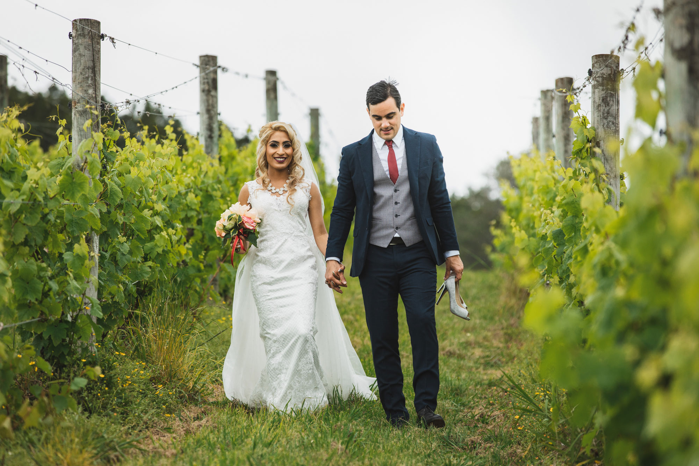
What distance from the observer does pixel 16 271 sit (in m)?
2.95

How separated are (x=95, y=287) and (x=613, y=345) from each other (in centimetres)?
298

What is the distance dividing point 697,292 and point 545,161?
6902mm

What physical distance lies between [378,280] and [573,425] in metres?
1.45

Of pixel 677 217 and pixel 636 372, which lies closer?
pixel 677 217

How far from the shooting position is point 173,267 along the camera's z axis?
5406 mm

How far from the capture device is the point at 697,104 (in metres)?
1.77

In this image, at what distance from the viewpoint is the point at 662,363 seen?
1470mm

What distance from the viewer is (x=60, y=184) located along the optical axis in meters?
3.17

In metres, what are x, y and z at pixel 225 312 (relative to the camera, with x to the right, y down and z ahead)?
(-1.45, 0.93, 6.87)

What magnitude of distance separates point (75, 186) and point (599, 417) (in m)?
2.84

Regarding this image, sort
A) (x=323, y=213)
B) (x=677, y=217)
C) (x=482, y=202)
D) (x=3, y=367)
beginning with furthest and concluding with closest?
(x=482, y=202)
(x=323, y=213)
(x=3, y=367)
(x=677, y=217)

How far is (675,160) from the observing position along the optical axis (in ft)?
4.99

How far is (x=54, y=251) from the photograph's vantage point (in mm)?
3225

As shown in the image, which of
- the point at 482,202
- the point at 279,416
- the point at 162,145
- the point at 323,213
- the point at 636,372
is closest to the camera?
the point at 636,372

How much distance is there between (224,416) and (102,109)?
6.96 feet

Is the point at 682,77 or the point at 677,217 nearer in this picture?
the point at 677,217

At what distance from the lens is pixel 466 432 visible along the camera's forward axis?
366 cm

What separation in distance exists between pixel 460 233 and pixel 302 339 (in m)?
24.0

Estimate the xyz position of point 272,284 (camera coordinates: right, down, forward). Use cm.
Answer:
(-56, 37, 425)

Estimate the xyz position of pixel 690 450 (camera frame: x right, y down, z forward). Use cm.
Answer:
(82, 52, 141)

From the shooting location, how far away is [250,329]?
448 cm

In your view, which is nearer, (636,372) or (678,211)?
(678,211)
